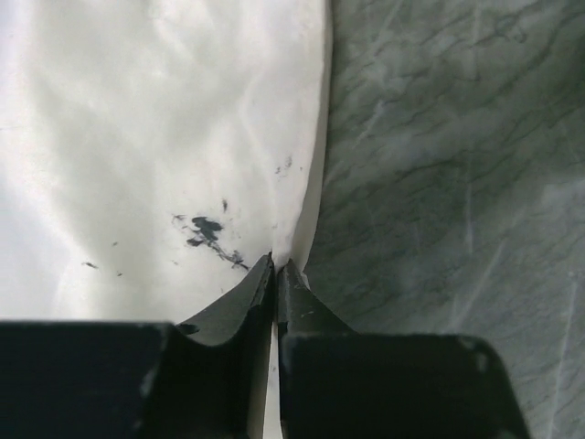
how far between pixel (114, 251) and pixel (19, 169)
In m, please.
0.049 m.
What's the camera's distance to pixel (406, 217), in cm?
15.0 cm.
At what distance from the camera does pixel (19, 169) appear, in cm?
14.3 cm.
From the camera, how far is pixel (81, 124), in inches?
5.5 in.
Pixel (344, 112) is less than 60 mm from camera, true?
No.
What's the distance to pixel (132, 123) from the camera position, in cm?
14.0 cm.
